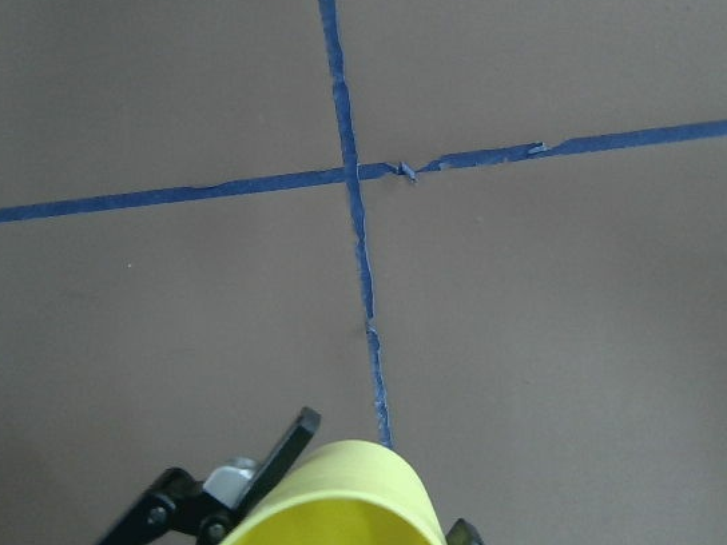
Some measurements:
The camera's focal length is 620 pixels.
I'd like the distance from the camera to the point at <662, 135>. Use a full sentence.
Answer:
The distance from the camera to the point at <662, 135> comes out to 0.389 m.
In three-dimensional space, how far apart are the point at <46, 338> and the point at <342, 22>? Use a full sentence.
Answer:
The straight-line distance between the point at <46, 338> and the point at <342, 22> is 0.312 m.
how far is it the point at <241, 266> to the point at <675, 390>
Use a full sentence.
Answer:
The estimated distance from the point at <675, 390> to the point at <241, 266> is 0.322 m.
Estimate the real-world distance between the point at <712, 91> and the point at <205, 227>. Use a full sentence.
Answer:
The distance from the point at <712, 91> to the point at <205, 227> is 0.338 m.
